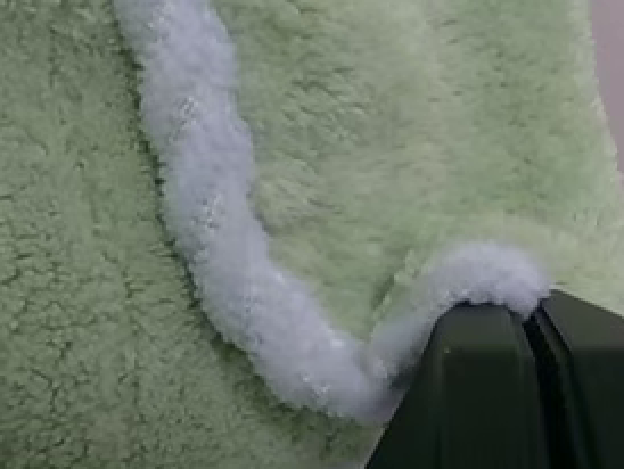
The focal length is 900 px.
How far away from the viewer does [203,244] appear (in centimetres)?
7.8

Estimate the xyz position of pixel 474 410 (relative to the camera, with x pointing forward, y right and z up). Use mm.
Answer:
(68, 13, -14)

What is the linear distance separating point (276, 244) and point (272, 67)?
1.6cm

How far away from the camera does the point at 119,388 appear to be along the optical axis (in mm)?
74

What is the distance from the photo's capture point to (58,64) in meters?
0.074

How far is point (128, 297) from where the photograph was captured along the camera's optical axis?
7.6 cm

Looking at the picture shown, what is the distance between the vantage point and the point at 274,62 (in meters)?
0.082

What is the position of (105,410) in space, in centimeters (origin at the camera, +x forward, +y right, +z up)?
(7.3, -1.6, -1.4)

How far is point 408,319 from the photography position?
0.086m

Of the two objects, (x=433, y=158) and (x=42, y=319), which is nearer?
(x=42, y=319)

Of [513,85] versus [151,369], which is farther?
[513,85]

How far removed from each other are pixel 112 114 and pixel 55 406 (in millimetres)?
24

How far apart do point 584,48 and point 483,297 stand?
47 millimetres

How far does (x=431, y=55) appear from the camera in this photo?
10.1cm

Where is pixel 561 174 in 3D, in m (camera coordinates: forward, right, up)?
(0.111, 0.032, 0.008)

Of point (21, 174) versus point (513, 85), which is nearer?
point (21, 174)

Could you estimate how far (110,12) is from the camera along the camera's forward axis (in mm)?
76

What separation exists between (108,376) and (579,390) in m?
0.037

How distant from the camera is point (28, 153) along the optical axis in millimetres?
73

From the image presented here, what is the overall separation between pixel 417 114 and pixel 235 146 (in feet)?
0.084
